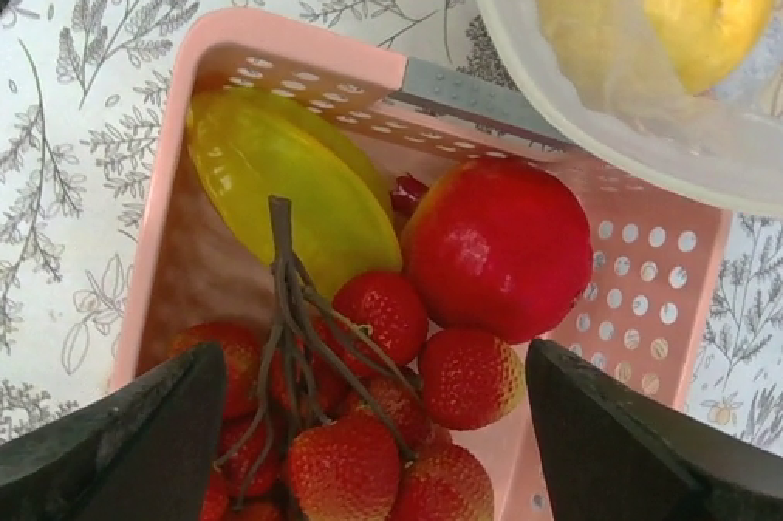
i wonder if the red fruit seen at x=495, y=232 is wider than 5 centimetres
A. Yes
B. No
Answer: A.
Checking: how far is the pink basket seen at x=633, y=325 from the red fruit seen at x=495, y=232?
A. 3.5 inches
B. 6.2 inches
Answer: A.
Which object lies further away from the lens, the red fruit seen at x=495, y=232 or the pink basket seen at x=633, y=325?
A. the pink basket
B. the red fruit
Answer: A.
